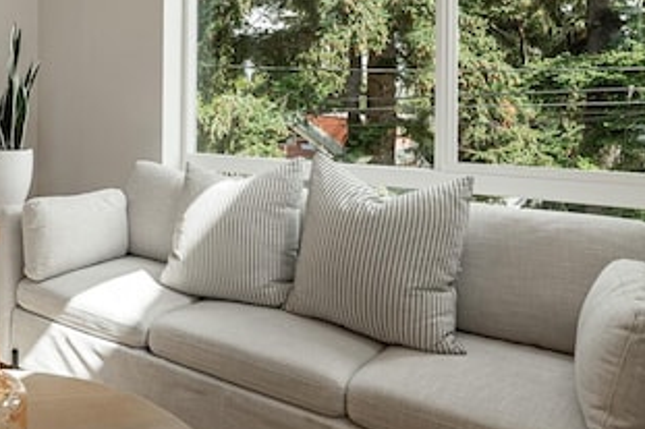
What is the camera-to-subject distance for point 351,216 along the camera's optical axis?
1974 mm

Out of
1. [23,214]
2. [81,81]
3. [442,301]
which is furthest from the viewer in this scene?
[81,81]

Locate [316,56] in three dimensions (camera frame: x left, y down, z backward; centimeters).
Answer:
(3, -62, -264)

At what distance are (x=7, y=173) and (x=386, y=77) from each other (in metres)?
1.54

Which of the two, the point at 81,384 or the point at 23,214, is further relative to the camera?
the point at 23,214

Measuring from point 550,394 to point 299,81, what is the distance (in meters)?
1.50

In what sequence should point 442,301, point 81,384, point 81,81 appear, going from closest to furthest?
point 81,384 < point 442,301 < point 81,81

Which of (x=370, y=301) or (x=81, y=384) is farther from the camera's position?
(x=370, y=301)

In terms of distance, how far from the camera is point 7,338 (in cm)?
228

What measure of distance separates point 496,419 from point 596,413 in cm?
18

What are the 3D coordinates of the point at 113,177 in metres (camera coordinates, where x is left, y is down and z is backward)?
(0.97, -0.17, -3.00)

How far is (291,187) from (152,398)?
78cm

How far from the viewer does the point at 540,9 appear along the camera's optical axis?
2.28 metres

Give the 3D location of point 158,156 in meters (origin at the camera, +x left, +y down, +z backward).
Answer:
(0.72, -0.25, -2.85)

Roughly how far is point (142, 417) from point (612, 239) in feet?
4.23

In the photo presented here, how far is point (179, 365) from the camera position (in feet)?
6.32

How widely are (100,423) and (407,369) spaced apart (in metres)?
0.76

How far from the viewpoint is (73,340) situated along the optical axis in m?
2.11

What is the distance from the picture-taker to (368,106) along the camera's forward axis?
2578mm

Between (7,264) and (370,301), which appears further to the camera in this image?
(7,264)

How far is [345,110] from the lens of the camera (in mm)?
2616

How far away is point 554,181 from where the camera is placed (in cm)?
232

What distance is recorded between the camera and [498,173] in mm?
2395
